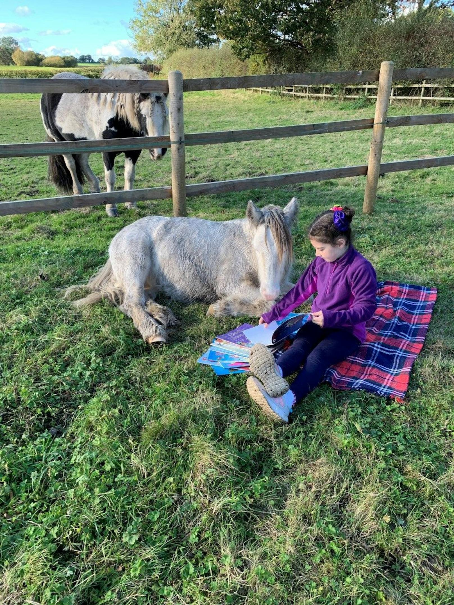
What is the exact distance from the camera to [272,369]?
8.15 ft

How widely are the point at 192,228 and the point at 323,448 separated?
254 cm

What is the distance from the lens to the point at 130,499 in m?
1.98

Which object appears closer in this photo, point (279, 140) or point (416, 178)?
point (416, 178)

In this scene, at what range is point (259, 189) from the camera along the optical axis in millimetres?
7289

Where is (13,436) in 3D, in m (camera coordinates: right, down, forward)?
(-1.28, 0.80, 2.36)

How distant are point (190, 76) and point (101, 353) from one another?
36.5 m

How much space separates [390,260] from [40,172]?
296 inches

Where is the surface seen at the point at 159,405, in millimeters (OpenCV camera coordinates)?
(-443, 674, 2582)

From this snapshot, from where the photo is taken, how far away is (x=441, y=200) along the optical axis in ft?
21.6

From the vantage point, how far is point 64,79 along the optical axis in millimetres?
4133

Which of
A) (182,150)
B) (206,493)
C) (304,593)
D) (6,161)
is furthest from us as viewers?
(6,161)

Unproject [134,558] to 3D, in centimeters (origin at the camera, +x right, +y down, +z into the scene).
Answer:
(-41, 114, 175)

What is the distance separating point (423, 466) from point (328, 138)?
11682 mm

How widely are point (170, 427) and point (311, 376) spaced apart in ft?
3.27

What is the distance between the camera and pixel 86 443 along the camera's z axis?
7.60 ft

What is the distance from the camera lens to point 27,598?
1604 millimetres

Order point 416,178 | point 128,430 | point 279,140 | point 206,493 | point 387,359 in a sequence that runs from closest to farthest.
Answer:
point 206,493, point 128,430, point 387,359, point 416,178, point 279,140

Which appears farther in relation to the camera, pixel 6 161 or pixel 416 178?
pixel 6 161

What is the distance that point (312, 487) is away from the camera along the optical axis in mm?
2078

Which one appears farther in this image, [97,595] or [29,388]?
[29,388]

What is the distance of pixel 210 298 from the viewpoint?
13.0 ft

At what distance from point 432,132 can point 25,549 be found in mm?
13711
